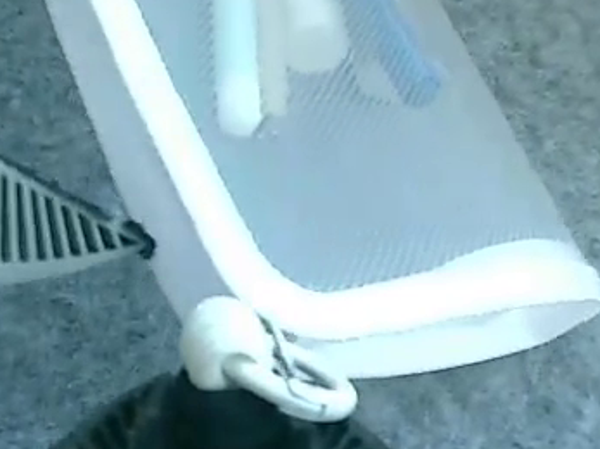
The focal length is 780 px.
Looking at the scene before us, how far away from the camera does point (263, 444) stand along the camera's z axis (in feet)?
0.372

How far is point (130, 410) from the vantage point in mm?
116

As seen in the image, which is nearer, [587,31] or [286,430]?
[286,430]

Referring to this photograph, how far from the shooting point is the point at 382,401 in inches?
8.09

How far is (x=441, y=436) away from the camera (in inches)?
8.03

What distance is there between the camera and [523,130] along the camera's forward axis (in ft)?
0.840

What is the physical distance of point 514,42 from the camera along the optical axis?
274mm

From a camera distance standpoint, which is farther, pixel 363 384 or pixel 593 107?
pixel 593 107

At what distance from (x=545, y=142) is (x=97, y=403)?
16.0 centimetres

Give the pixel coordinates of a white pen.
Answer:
(239,11)

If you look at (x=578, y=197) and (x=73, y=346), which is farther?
(x=578, y=197)

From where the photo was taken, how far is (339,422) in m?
0.116

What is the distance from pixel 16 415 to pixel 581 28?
0.737ft

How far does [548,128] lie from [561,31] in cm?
4.3

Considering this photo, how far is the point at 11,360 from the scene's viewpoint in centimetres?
19.6

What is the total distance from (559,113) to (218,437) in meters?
0.191

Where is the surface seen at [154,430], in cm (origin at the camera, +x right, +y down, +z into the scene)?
(-2.2, 3.1, 11.4)

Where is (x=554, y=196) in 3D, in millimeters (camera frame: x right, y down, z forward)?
(79, -9, 246)
